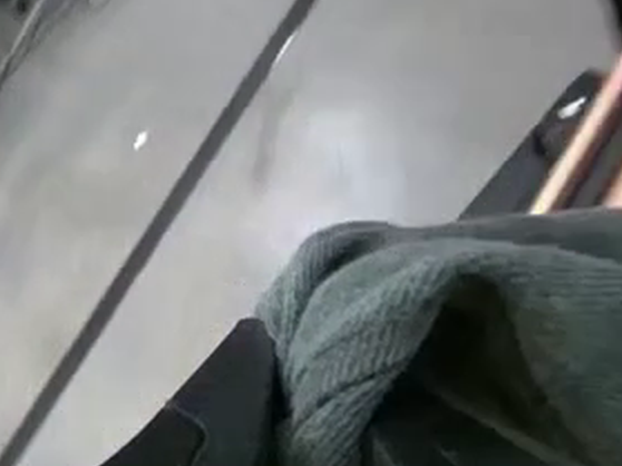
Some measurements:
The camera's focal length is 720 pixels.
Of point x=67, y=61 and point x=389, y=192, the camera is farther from point x=67, y=61.
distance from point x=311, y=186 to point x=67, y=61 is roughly 1.26 metres
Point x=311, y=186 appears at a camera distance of 1.69 metres.
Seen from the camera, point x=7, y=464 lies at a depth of 1.75 metres.
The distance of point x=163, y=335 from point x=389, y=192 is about 0.62 metres.
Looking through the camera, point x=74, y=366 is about 1.80 metres away.
